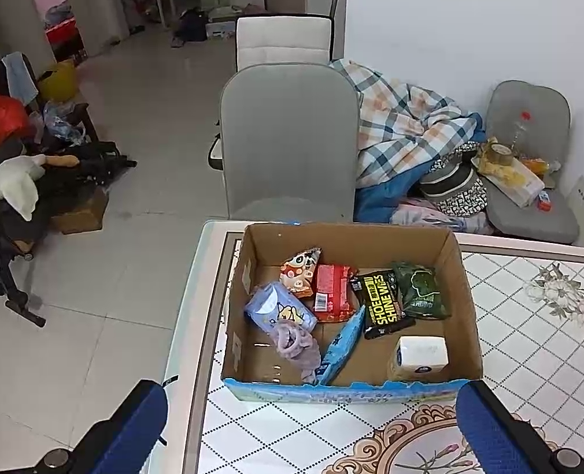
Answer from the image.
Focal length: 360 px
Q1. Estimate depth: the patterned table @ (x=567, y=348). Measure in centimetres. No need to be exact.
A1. ~49 centimetres

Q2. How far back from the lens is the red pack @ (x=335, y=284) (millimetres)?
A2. ~565 millimetres

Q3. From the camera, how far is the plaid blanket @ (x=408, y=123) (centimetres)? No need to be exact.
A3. ~114 centimetres

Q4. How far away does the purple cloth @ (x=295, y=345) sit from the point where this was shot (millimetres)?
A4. ~428 millimetres

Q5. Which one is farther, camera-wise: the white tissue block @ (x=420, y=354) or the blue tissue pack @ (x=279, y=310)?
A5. the blue tissue pack

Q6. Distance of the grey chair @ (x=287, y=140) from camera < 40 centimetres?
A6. nope

